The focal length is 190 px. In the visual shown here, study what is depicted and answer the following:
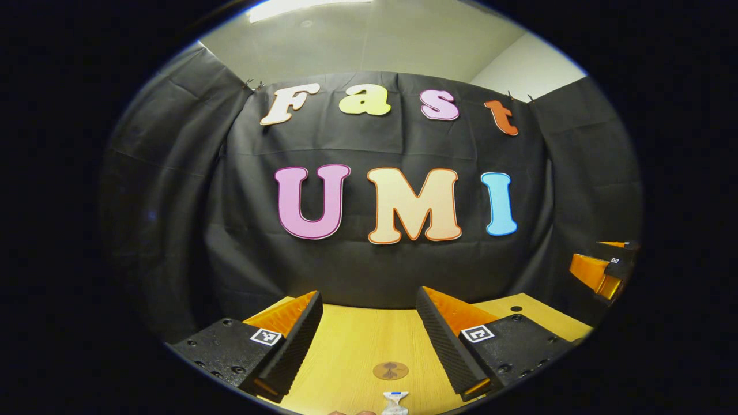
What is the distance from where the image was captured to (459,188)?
63.8 centimetres

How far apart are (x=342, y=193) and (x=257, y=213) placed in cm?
36.8

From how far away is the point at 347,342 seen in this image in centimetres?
40.4

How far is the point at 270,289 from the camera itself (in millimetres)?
634

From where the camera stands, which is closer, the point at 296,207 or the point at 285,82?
the point at 296,207

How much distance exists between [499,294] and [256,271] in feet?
3.51

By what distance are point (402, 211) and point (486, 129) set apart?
627 millimetres

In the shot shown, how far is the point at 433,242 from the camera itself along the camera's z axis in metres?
0.63

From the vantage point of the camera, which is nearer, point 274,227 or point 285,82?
point 274,227

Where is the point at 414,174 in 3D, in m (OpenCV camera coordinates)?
(0.169, -0.149, 0.649)

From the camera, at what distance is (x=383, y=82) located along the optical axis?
734 millimetres

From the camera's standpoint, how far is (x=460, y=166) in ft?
2.12

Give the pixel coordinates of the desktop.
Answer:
(351,351)

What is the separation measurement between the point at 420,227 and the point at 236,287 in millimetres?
834

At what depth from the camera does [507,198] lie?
61.9 centimetres

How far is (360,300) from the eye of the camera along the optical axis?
0.64m

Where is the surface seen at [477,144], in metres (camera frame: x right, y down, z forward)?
(0.473, -0.325, 0.655)

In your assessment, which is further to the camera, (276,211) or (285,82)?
(285,82)
